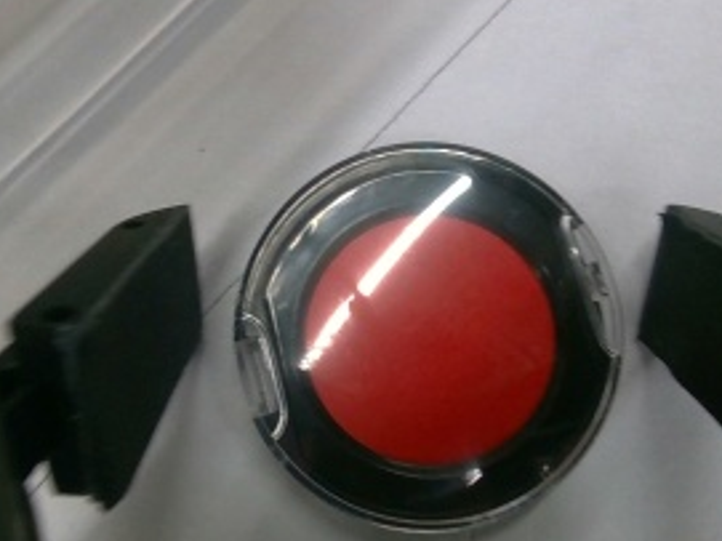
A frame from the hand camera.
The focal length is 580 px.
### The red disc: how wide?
40 mm

